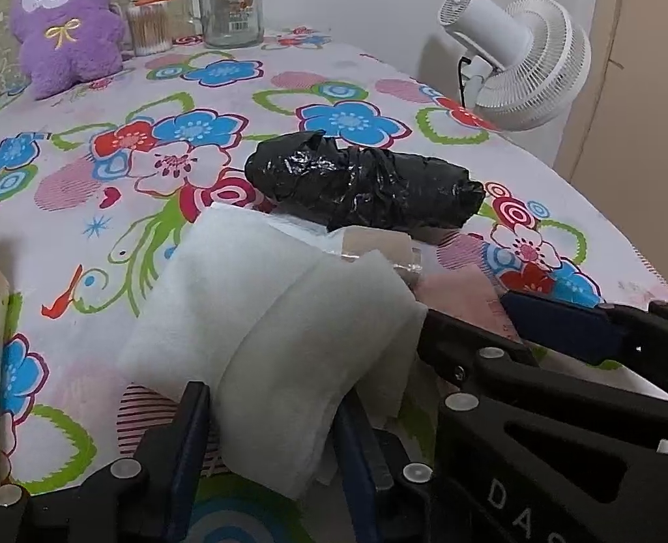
camera depth of the point at [356, 203]: 18.1 centimeters.
camera depth of the point at [199, 208]: 20.0 centimeters.
camera depth of the point at [25, 279]: 15.8 centimeters.
